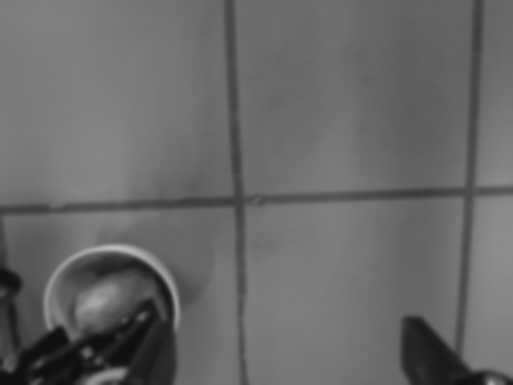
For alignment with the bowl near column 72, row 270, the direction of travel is left.
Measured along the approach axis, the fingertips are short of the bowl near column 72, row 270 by 17.4 centimeters.
